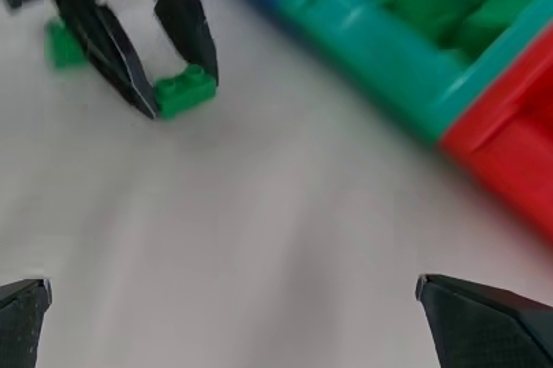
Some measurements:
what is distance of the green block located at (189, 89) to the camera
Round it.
around 10 inches
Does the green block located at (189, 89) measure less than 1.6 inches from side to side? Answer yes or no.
yes
